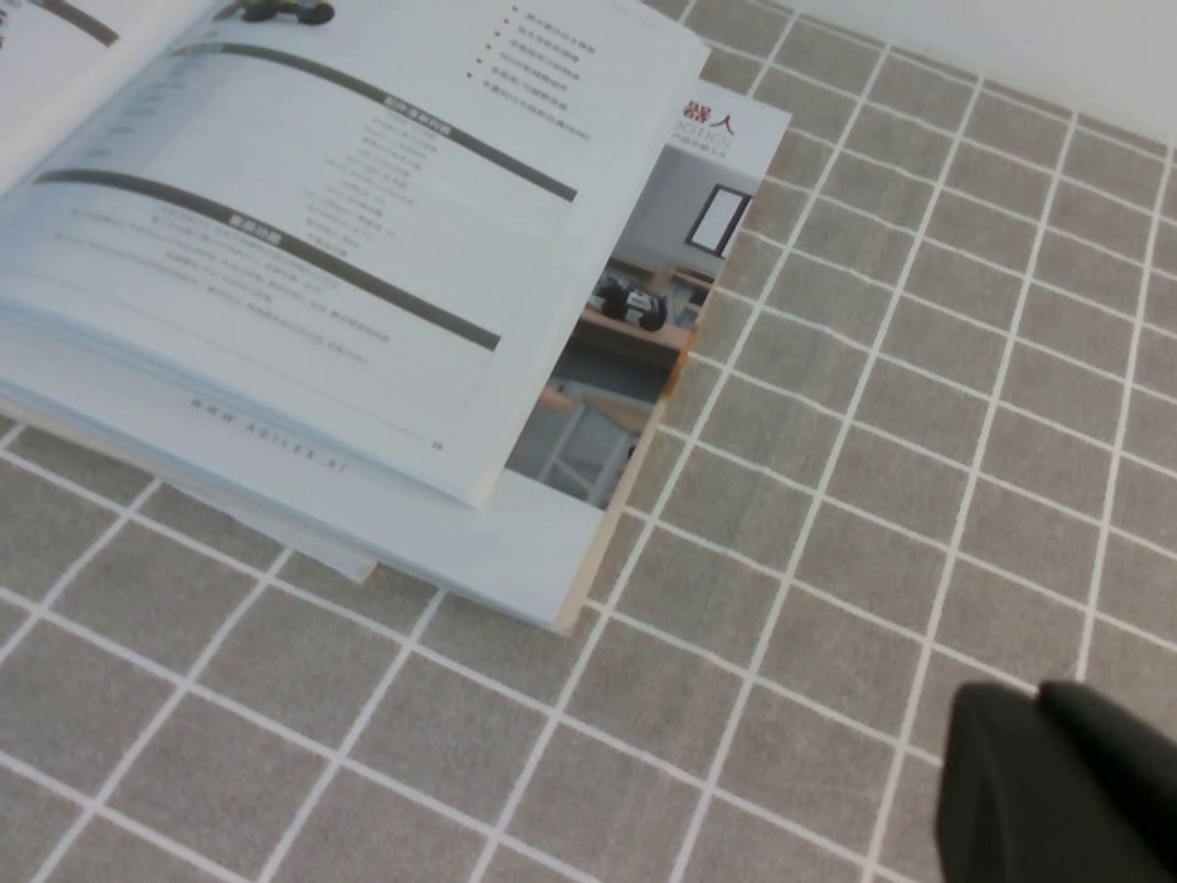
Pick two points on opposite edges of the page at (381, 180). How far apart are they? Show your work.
True size ≈ 19.2 cm
Opposite edges: (146, 75), (594, 276)
Apparent size = √((594 - 146)² + (276 - 75)²) = 491 px
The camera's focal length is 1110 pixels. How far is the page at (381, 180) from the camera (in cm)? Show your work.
Distance from the camera = focal length · true size / apparent size = 1110 · 19.2 / 491 = 43.4 cm
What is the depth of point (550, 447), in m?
0.375
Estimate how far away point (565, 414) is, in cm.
38.4
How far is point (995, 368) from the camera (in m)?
0.444
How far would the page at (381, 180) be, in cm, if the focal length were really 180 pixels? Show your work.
Distance from the camera = focal length · true size / apparent size = 180 · 19.2 / 491 = 7.0 cm
